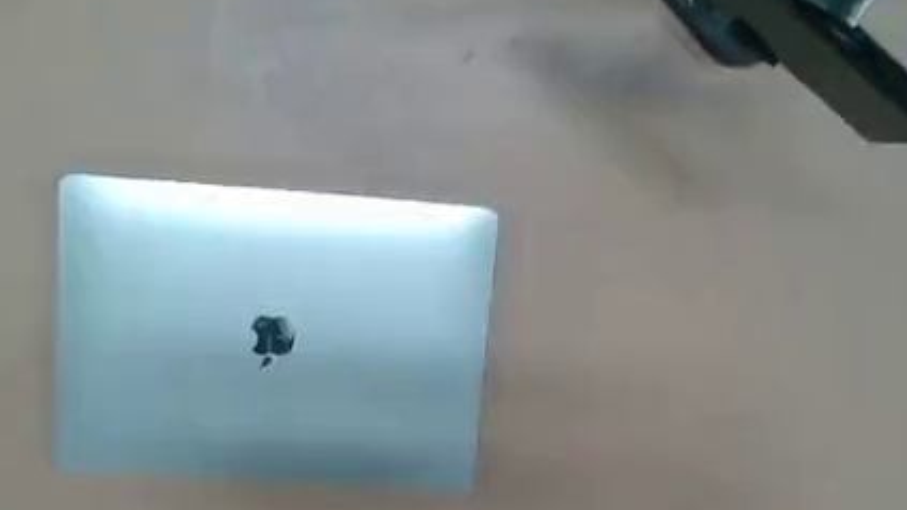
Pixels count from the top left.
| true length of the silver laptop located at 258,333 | 12.0 inches. |
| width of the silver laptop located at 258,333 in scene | 8.2 inches. |
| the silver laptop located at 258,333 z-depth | 23.2 inches. |
